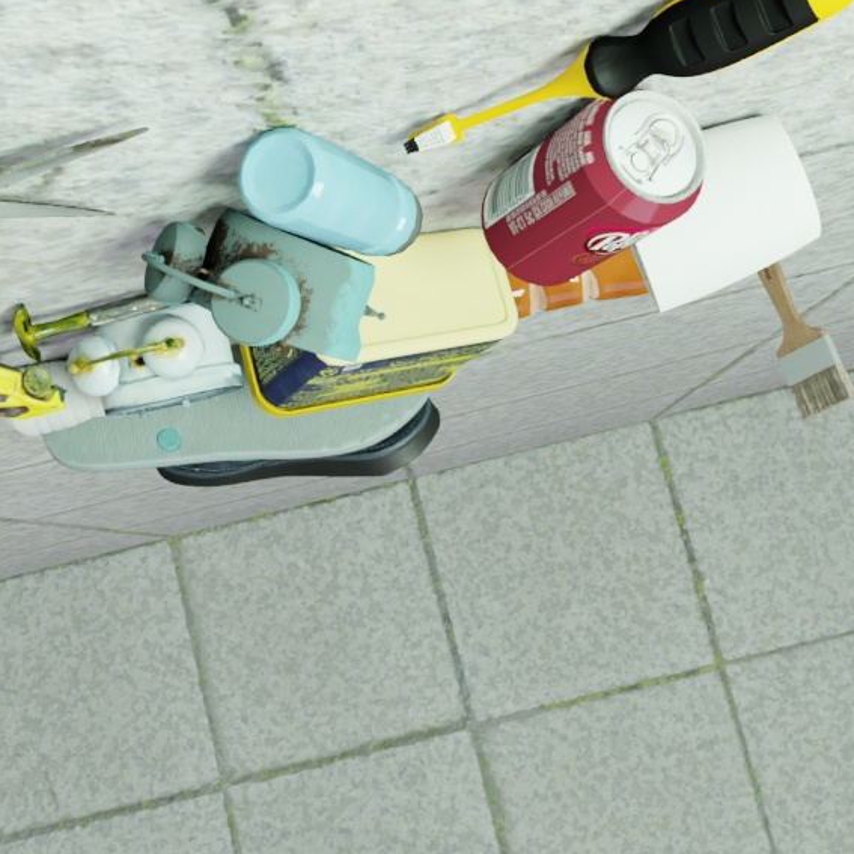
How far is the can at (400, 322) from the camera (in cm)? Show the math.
Endpoints: (265, 409), (495, 257)
Actual span ≈ 16.1 cm
Apparent span = sqrt((495 - 265)^2 + (409 - 257)^2) = 276 px
Focal length ≈ 1380 px
Depth = focal length * actual span / apparent span = 1380 * 16.1 / 276 = 80.5 cm
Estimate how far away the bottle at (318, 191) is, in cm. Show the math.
Endpoints: (242, 158), (417, 233)
Actual span ≈ 8.3 cm
Apparent span = sqrt((417 - 242)^2 + (233 - 158)^2) = 190 px
Depth = focal length * actual span / apparent span = 1380 * 8.3 / 190 = 60.3 cm
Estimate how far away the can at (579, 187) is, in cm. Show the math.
Endpoints: (490, 249), (697, 124)
Actual span ≈ 11.2 cm
Apparent span = sqrt((697 - 490)^2 + (249 - 124)^2) = 242 px
Depth = focal length * actual span / apparent span = 1380 * 11.2 / 242 = 63.9 cm
